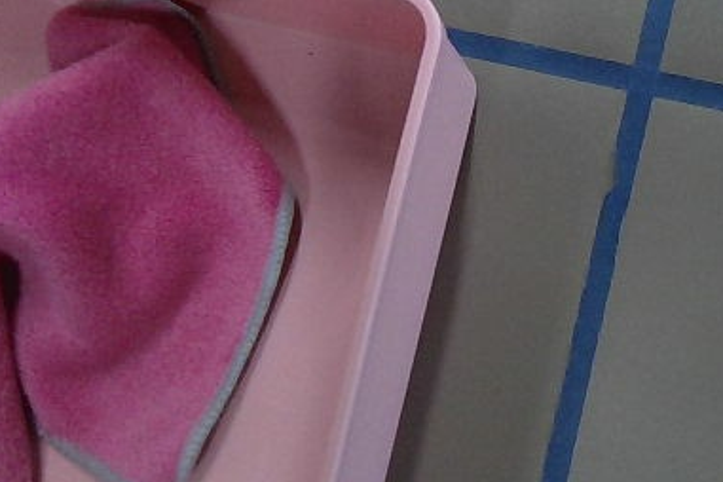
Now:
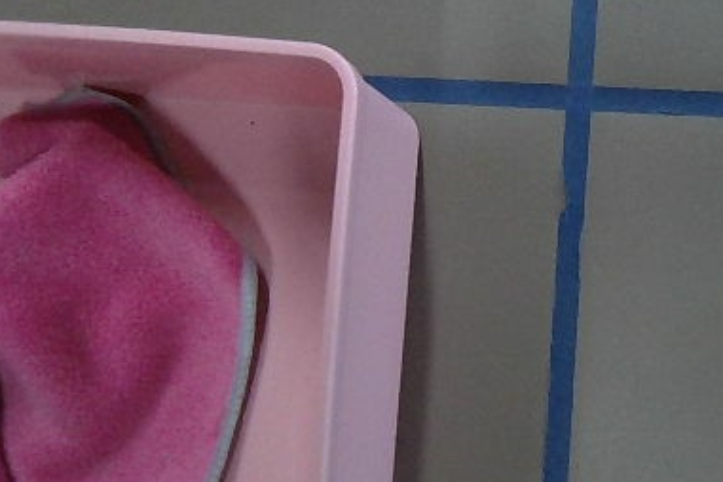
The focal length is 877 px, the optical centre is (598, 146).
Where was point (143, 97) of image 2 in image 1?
[205, 10]
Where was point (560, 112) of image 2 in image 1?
[622, 93]
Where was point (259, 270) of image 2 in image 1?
[295, 202]
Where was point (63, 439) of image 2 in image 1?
[76, 340]
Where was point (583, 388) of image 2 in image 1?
[601, 372]
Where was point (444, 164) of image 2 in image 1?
[497, 126]
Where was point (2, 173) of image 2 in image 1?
[54, 65]
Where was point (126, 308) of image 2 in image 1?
[157, 219]
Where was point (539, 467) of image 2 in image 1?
[545, 444]
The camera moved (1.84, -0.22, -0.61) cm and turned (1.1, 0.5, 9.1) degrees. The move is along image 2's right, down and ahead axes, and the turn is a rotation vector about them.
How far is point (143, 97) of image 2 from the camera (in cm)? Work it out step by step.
In image 1: (205, 10)
Lens distortion: small
Corrected for the turn = (205, 10) rotated by (-1.1, -0.5, -9.1) degrees = (181, 91)
Shift in x = 181 - 143 = 38 px
Pixels from centre = 181 - 598 = -417 px
Depth = (focal length × move right - pixels from centre × move ahead) / shift = (877 × 1.84 - (-417) × (-0.61)) / 38 = (1613.68 - 254.37) / 38 = 1359.31 / 38 = 35.8 cm
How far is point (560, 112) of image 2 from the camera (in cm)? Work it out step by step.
In image 1: (622, 93)
Lens distortion: small
Corrected for the turn = (622, 93) rotated by (-1.1, -0.5, -9.1) degrees = (607, 107)
Shift in x = 607 - 560 = 47 px
Pixels from centre = 607 - 598 = 9 px
Depth = (focal length × move right - pixels from centre × move ahead) / shift = (877 × 1.84 - 9 × (-0.61)) / 47 = (1613.68 - (-5.49)) / 47 = 1619.17 / 47 = 34.5 cm
